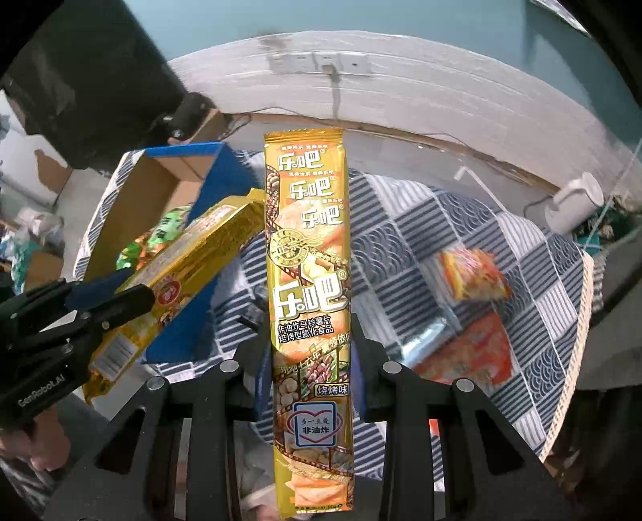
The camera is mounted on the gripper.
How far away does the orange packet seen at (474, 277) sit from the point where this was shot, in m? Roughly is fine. 0.25 metres
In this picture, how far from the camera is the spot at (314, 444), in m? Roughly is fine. 0.09 metres
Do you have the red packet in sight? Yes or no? yes
